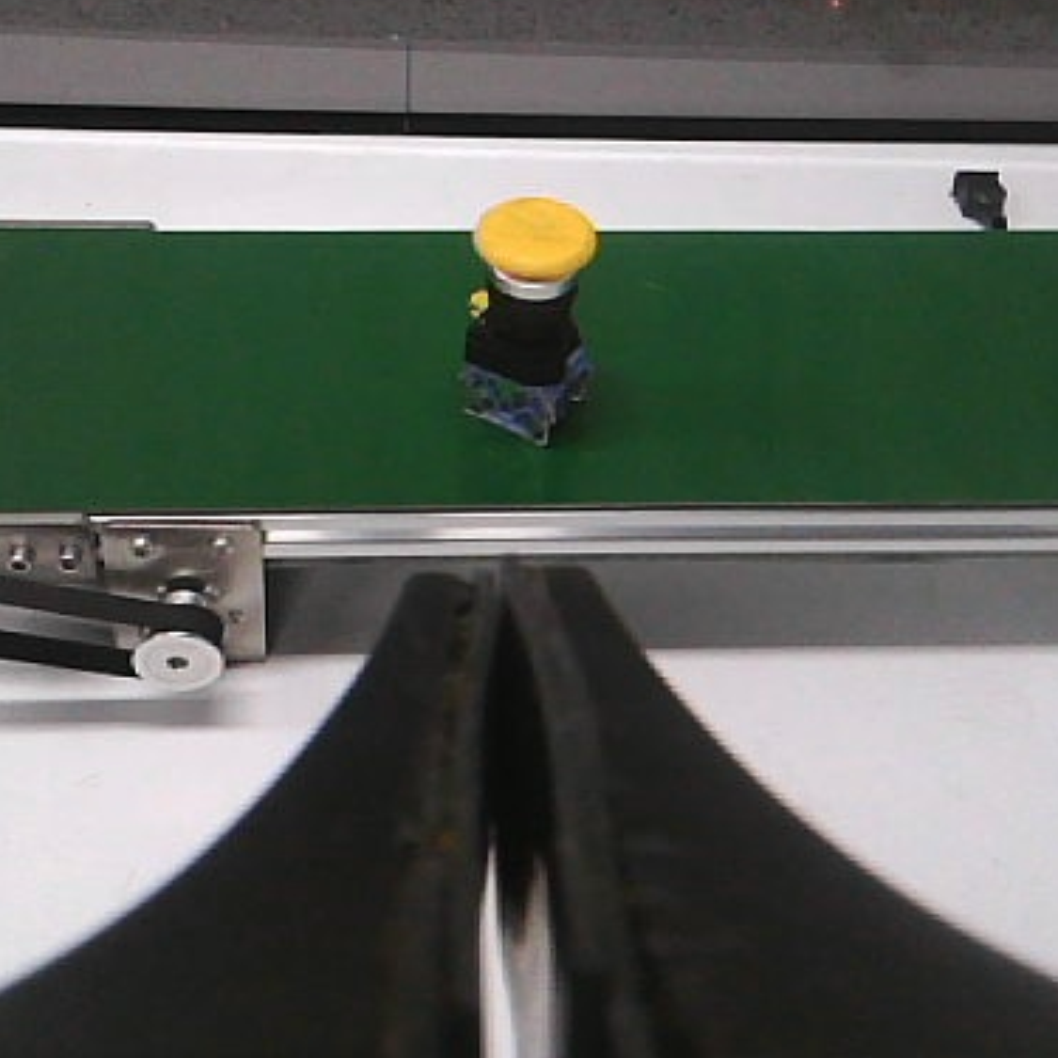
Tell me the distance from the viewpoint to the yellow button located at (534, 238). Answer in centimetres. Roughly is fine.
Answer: I'd say 42 centimetres.
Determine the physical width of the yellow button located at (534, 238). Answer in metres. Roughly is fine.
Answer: Best guess: 0.04 metres.
